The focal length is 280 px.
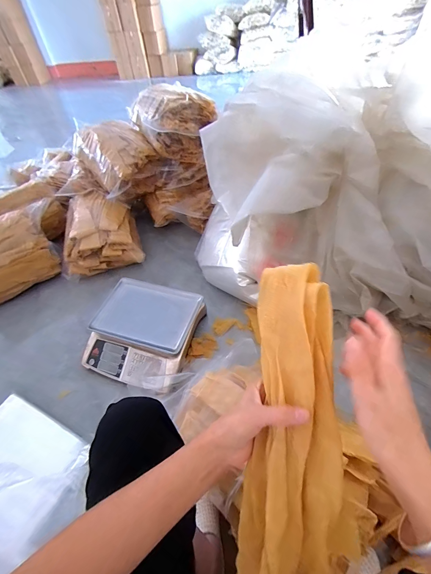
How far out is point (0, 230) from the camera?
1.03 m

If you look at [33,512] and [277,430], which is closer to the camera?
[277,430]

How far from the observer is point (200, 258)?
1159 millimetres

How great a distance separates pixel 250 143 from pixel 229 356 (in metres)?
0.65

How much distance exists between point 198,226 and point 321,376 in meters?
1.05

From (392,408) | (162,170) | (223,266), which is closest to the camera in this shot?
(392,408)

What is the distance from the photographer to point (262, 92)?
855mm

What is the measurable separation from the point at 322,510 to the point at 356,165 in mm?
802

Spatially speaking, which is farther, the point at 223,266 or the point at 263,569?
the point at 223,266

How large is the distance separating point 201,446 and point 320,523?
5.51 inches

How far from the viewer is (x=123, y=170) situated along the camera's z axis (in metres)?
1.09

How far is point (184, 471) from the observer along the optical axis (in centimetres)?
30.7

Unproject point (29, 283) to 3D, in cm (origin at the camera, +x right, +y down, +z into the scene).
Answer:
(-75.0, -1.5, 112.1)

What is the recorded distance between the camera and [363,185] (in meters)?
0.80

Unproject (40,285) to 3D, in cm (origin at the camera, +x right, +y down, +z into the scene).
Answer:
(-72.3, -0.4, 114.3)

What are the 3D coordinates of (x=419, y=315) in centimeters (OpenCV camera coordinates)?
(57.8, 8.0, 78.6)

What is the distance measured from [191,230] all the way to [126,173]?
1.179ft

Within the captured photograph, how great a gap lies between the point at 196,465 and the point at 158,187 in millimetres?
1209

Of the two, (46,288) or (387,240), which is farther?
(46,288)

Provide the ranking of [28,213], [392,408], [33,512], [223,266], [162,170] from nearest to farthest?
[392,408] < [33,512] < [223,266] < [28,213] < [162,170]

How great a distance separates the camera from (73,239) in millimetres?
1096

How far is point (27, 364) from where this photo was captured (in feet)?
3.26

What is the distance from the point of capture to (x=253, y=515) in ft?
1.07
